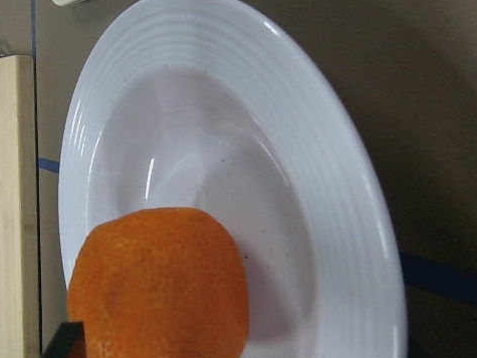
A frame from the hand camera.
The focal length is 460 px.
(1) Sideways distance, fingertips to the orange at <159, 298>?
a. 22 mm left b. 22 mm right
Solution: a
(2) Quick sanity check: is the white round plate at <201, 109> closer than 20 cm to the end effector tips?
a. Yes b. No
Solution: a
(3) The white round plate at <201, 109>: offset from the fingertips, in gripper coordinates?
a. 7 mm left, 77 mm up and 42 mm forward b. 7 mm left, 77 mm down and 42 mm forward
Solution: a
